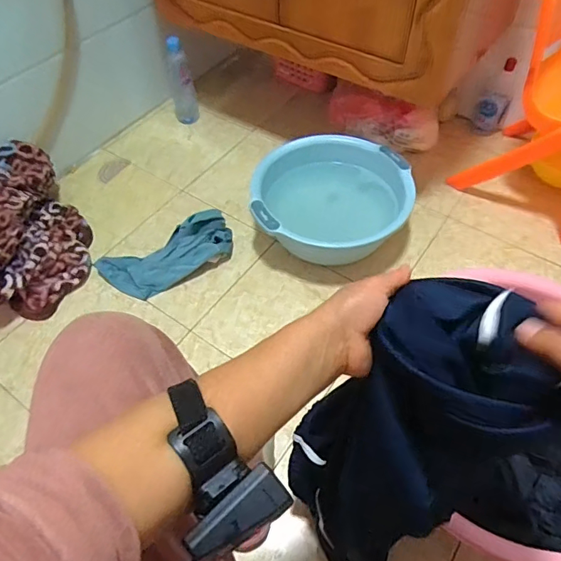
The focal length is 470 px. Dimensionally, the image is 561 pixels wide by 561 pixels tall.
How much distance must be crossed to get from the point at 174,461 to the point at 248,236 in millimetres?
901

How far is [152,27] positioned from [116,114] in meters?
0.259

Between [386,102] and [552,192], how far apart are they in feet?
1.634

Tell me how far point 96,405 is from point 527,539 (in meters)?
0.582

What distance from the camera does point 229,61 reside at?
5.555 ft

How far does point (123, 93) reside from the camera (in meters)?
1.369

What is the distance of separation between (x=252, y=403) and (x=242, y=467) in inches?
1.70

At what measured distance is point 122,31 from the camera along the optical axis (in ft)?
4.133

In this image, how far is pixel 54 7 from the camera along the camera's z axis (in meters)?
1.089

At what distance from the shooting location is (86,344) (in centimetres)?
42.0

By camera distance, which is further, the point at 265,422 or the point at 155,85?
the point at 155,85

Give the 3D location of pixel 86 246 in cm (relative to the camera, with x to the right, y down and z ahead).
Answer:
(-47.4, -8.4, 115.5)

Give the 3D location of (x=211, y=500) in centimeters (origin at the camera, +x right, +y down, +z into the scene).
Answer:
(-4.5, 14.5, 31.0)

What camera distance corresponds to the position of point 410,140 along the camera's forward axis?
1.333m

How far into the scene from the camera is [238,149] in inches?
54.49

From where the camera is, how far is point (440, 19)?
2.880 ft

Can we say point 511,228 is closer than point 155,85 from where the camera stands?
Yes

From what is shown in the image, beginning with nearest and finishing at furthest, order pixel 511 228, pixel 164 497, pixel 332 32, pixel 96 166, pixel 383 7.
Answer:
1. pixel 164 497
2. pixel 383 7
3. pixel 332 32
4. pixel 511 228
5. pixel 96 166

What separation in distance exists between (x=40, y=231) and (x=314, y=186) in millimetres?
678

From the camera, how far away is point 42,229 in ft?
3.795

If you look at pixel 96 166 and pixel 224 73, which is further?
pixel 224 73

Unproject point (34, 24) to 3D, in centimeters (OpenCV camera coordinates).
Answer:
(-56.0, -58.5, 107.5)

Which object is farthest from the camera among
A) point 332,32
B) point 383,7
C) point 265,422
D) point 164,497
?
point 332,32
